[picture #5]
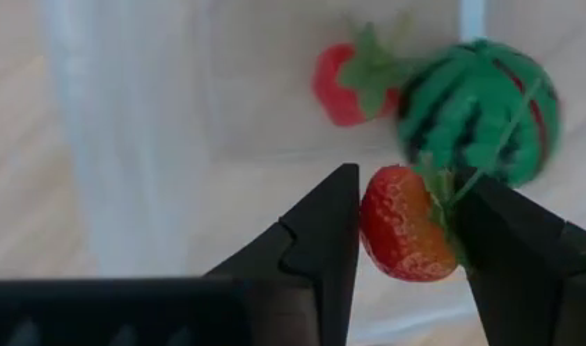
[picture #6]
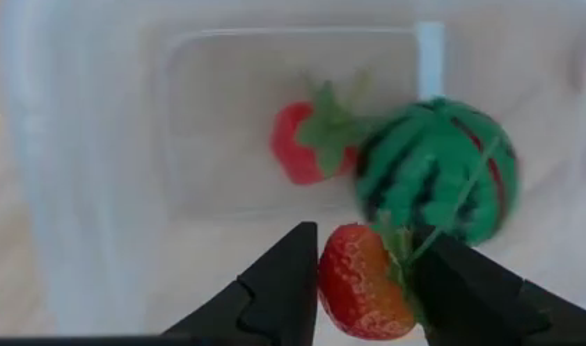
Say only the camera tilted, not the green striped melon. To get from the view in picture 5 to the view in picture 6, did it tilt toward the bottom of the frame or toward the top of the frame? Toward the top of the frame.
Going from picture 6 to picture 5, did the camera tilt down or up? Down.
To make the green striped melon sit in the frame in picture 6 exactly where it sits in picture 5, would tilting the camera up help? No.
